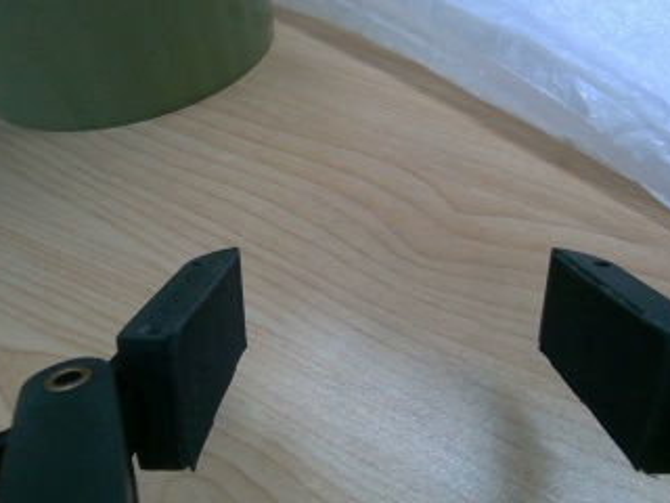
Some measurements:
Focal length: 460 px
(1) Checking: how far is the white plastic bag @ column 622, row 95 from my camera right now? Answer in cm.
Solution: 16.0 centimetres
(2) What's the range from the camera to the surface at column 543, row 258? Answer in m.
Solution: 0.148 metres
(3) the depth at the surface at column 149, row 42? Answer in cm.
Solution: 19.6 centimetres
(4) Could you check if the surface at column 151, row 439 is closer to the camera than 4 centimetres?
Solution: no
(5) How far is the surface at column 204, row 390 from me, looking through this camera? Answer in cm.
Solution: 7.8 centimetres
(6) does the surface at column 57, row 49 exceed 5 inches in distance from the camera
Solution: yes
